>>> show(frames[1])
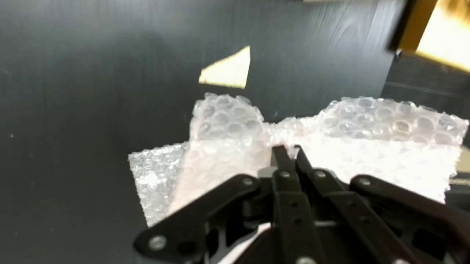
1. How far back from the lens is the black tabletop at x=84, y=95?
25 cm.
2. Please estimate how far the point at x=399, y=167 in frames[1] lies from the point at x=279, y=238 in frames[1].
15 cm.
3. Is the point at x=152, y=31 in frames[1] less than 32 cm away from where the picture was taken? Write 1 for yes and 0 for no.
1
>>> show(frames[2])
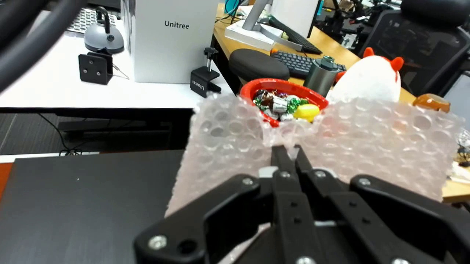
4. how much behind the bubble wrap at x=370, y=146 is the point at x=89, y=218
22 cm.
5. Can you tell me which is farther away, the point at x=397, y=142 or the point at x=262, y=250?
The point at x=397, y=142.
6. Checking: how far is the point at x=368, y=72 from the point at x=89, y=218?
64 cm.
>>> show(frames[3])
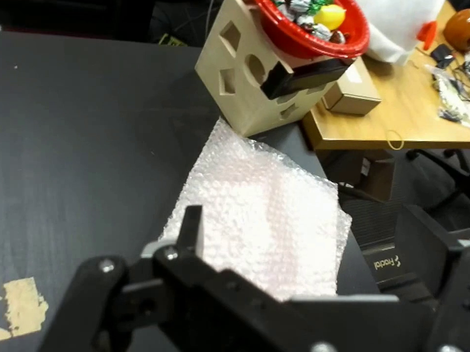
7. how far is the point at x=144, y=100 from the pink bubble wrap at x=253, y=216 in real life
22 cm.
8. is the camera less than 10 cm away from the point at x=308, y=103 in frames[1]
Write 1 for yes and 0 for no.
0
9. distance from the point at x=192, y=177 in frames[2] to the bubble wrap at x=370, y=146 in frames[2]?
12 cm.
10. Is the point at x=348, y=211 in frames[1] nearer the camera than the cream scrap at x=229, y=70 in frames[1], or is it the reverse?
The point at x=348, y=211 in frames[1].
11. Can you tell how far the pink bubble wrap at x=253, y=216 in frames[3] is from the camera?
47 cm.
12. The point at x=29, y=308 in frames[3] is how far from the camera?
32 cm.
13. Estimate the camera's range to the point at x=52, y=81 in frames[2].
86 cm.
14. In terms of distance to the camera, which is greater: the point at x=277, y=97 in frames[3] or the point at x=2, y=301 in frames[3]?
The point at x=277, y=97 in frames[3].
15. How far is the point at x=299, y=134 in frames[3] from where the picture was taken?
59 cm.
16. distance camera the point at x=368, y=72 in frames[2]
64 cm.
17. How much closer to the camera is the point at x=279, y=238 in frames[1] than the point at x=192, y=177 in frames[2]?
10 cm.
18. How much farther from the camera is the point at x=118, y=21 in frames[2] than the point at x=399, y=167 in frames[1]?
105 cm.
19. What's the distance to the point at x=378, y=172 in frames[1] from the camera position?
19 cm.
